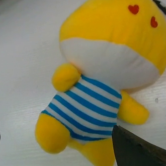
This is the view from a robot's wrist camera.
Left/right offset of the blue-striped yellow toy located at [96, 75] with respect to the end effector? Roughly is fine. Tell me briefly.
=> Probably 39 mm to the right.
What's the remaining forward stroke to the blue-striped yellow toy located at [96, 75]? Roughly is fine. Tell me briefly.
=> Estimated 68 mm.
